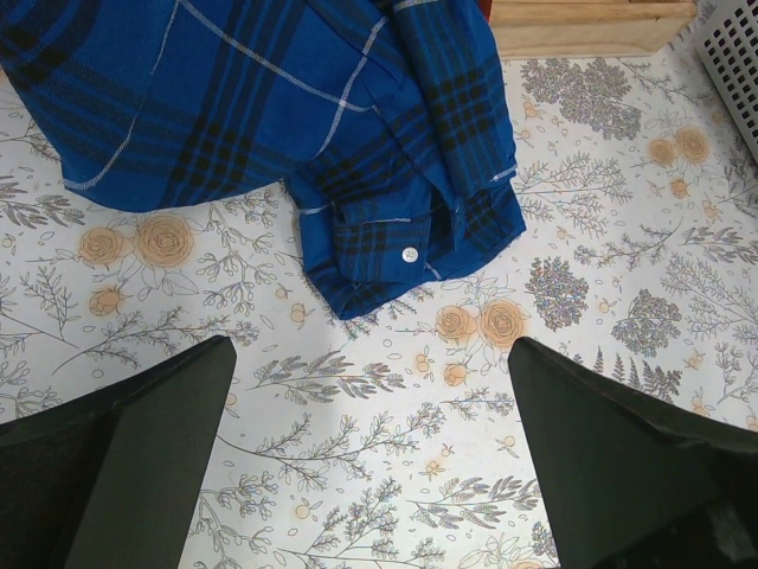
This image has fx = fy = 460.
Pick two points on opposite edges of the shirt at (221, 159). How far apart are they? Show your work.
Actual size ≈ 25.9 cm
Edges: (62, 159), (514, 159)
Size in pixels = 514 − 62 = 452 px
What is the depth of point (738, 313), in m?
0.42
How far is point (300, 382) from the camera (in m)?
0.32
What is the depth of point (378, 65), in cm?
26.1
